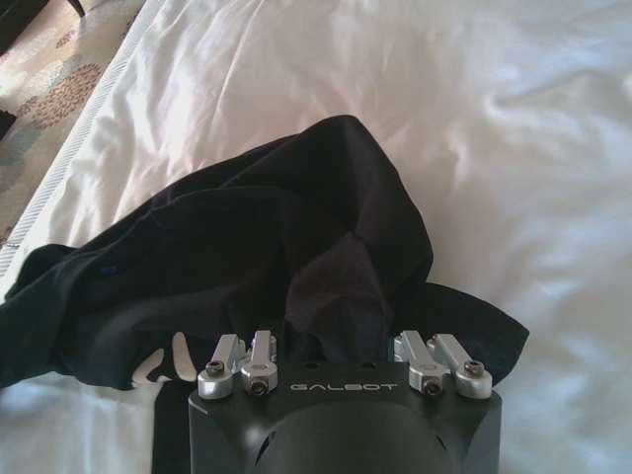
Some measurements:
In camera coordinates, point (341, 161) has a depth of 281 millimeters.
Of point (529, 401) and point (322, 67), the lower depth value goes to point (529, 401).
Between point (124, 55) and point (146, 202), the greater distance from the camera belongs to point (124, 55).
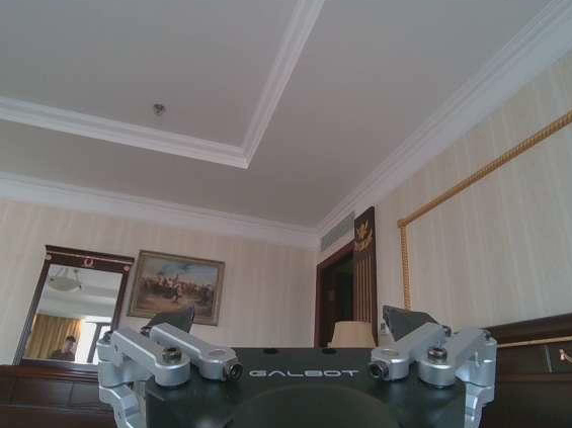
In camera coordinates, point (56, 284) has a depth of 3228 millimeters.
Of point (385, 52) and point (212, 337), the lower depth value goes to point (385, 52).
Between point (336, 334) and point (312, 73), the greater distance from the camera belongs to point (336, 334).
